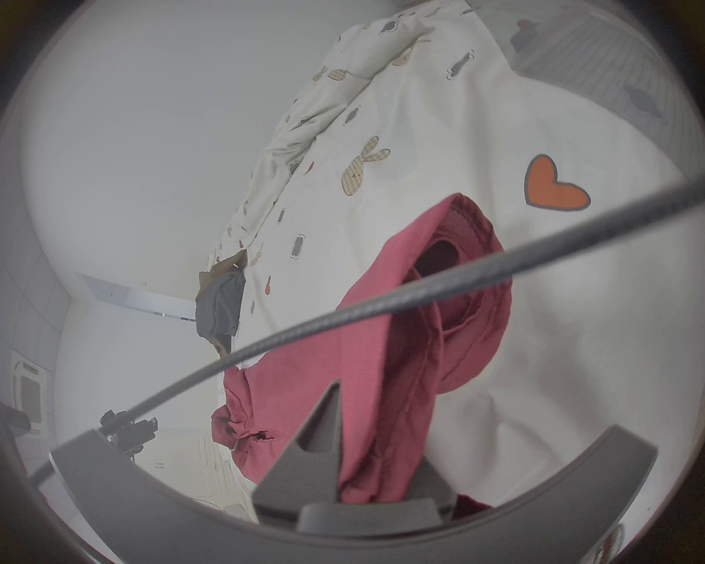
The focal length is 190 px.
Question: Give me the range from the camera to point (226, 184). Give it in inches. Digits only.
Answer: 36.3

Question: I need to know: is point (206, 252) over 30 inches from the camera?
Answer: yes

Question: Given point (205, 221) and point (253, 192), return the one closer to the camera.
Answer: point (253, 192)

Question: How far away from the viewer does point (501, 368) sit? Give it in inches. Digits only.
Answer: 3.0

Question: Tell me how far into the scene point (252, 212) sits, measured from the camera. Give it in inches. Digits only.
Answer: 24.8

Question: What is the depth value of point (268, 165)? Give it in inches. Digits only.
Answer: 18.8

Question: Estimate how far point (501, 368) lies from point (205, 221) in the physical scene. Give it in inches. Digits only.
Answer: 61.7

